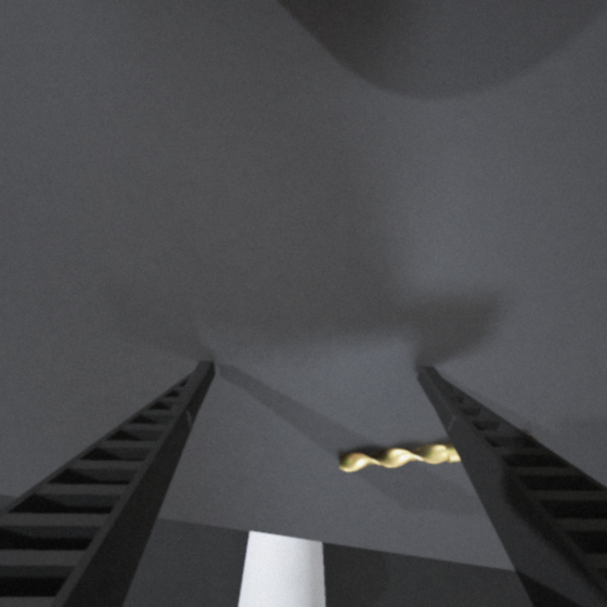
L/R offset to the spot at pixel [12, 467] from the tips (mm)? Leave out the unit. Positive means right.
-183
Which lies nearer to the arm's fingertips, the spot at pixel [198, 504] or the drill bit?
drill bit
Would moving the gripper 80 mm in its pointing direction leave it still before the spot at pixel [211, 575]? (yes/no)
no
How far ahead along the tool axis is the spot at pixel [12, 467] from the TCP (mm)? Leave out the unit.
6
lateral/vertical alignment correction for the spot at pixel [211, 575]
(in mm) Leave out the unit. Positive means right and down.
-111, 325
